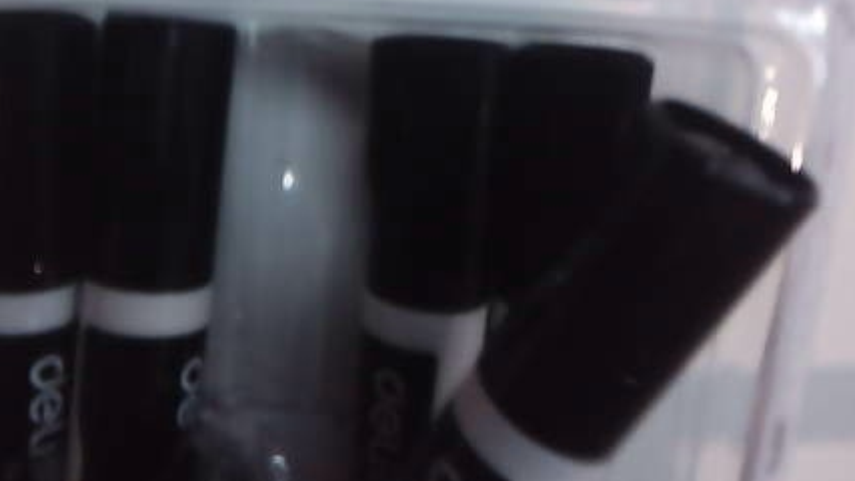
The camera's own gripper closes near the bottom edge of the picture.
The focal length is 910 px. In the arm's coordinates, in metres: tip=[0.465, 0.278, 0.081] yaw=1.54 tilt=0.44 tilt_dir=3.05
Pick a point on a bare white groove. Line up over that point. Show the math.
Bare white groove: pixel (289, 211)
Where the gripper would land: (226, 362)
Error right in the image ≈ 0.008 m
Error up in the image ≈ 0.020 m
Image right, in the arm's axes = (cos(yaw), sin(yaw)) = (cos(1.54), sin(1.54)) = (0.031, 1.000)
Image up, in the arm's axes = (-sin(yaw), cos(yaw)) = (-1.000, 0.031)
Move = error right · image right + error up · image up = 0.008 · (0.031, 1.000) + 0.020 · (-1.000, 0.031) = (-0.020, 0.009) m
Target = tip + move = (0.465, 0.278) + (-0.020, 0.009) = (0.445, 0.287) m
Length of the move = √((-0.020)² + 0.009²) = 0.022 m
Lined up already (within 0.02 m)? 0.022 ≥ 0.02, so no
